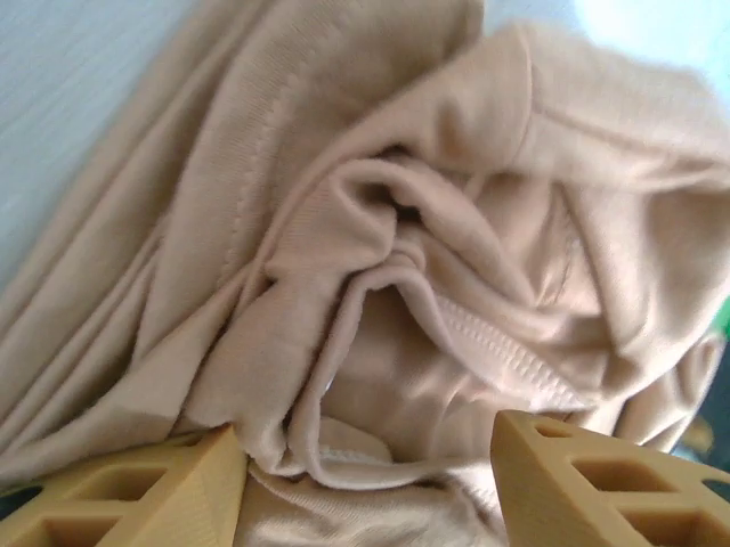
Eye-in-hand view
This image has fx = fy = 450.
Prompt: Looking at this photo, is the spot at (711, 471) farther from the camera than the spot at (505, 359)? Answer yes or no.
Response: No

Prompt: Looking at this photo, is the spot at (530, 269) farther from the camera than the spot at (167, 386)? Answer yes or no.
Response: Yes

Prompt: Could you estimate how far the spot at (180, 299) is from the camera? [cm] Tell me briefly.
Response: About 8.6cm from the camera.

Prompt: What depth does the camera see the spot at (34, 432) at? [cm] Tell me briefly.
Response: I'd say 7.3cm.

Prompt: What's the as-the-crow-flies distance from the spot at (167, 386) to the spot at (180, 299)? [cm] Tell me briefly.
Response: Around 1.7cm.

